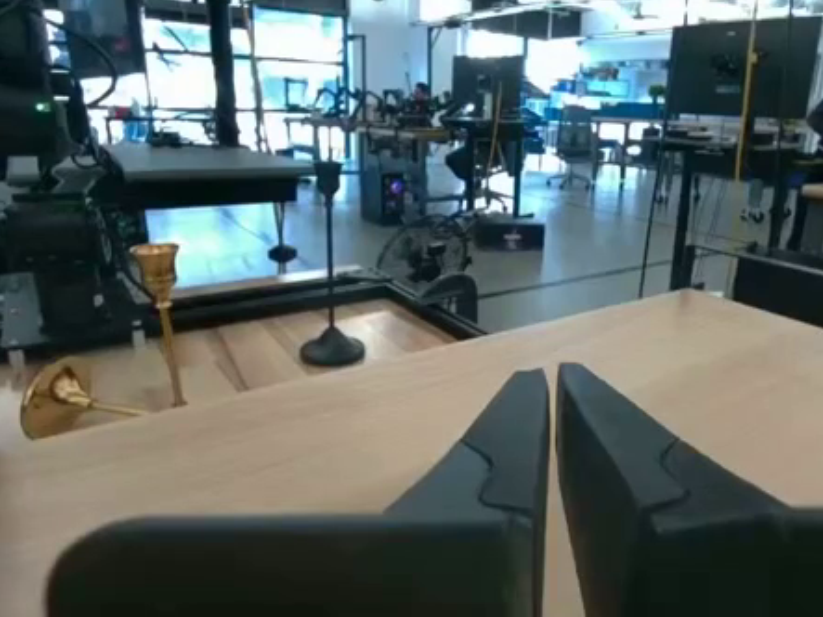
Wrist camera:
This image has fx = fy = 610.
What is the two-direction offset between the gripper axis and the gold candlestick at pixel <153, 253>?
Move the gripper 25.9 cm left and 7.5 cm down.
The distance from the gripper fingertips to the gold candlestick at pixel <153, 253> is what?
Looks like 41.6 cm.
